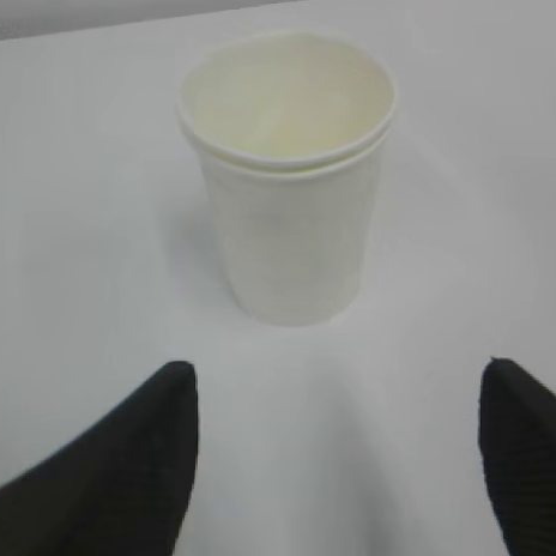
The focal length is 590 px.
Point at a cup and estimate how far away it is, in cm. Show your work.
Pixel: (284, 112)
Endpoints: (245, 309), (300, 33)
Size in pixels = √((300 - 245)² + (309 - 33)²) = 281 px
Physical size ≈ 10.4 cm
Distance from the camera = focal length × physical size / size in pixels = 590 × 10.4 / 281 = 21.8 cm
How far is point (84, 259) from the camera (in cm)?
25.1
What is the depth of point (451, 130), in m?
0.326
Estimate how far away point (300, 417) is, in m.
0.199
